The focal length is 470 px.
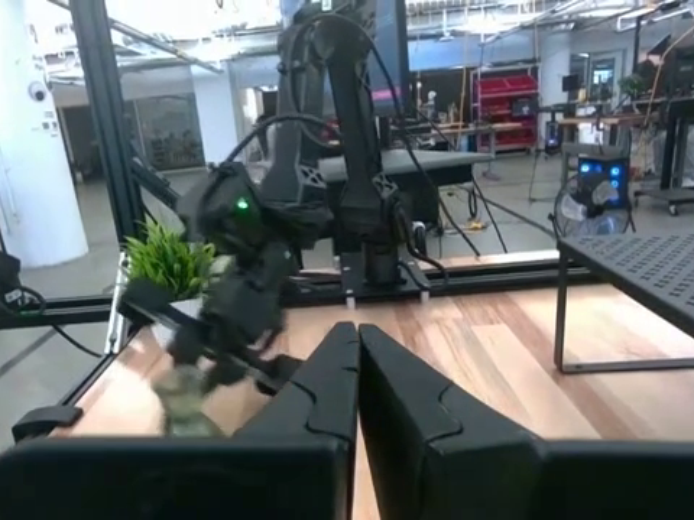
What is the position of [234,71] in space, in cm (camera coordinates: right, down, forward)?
(-98.1, -164.4, 403.7)

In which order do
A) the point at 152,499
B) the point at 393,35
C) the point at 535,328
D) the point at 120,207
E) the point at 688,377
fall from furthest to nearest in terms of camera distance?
the point at 393,35 > the point at 120,207 > the point at 535,328 > the point at 688,377 > the point at 152,499

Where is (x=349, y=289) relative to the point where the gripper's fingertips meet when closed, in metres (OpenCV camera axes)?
(-0.001, 0.024, 0.574)

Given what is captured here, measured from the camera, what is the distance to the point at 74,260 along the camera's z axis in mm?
3485

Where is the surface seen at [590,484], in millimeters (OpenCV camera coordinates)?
(18, 17, 37)

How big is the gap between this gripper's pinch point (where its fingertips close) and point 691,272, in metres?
0.342

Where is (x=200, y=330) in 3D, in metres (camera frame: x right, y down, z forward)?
(-0.129, 0.061, 0.404)

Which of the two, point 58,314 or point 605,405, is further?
point 58,314

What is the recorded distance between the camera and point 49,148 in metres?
3.272

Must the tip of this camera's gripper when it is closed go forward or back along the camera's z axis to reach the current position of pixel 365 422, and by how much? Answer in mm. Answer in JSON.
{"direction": "back", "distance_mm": 19}

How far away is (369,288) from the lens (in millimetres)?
688

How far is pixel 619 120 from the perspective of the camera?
12.286 feet

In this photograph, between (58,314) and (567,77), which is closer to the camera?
(58,314)

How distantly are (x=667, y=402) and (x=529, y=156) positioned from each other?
454.6 centimetres

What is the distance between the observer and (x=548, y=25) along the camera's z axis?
431.0 centimetres

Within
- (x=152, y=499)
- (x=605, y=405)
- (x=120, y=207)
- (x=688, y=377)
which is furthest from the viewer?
(x=120, y=207)

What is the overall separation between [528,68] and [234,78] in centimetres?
265.3

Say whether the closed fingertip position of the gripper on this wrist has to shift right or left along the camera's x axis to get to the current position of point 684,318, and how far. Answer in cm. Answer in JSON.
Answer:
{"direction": "right", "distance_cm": 19.4}

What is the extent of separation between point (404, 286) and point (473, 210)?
12.290 ft

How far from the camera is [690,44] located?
11.875ft

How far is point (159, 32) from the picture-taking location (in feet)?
12.948

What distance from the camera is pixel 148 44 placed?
3.809 meters

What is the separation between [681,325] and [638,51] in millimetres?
4848

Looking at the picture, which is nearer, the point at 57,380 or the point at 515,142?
the point at 57,380

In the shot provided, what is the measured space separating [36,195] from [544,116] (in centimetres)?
436.8

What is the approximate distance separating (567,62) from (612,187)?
62.66 inches

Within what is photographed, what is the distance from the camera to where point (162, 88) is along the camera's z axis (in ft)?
12.823
